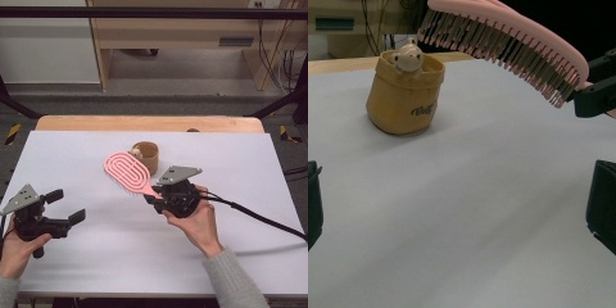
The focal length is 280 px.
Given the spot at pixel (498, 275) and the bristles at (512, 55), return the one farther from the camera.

The spot at pixel (498, 275).

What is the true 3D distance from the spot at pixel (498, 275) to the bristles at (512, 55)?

15.5 cm.

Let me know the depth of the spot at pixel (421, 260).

20.2 cm.

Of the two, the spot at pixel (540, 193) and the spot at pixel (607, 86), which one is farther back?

The spot at pixel (540, 193).

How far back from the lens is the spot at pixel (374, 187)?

24.3 cm.

